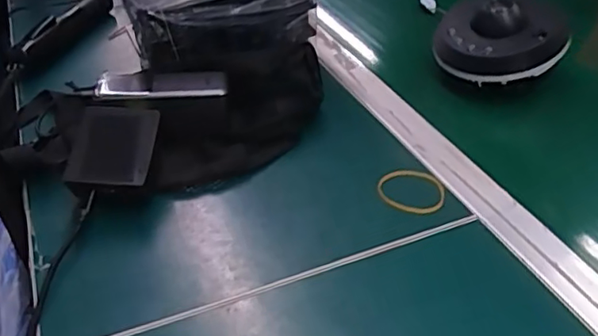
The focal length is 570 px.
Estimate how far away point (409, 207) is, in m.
0.49
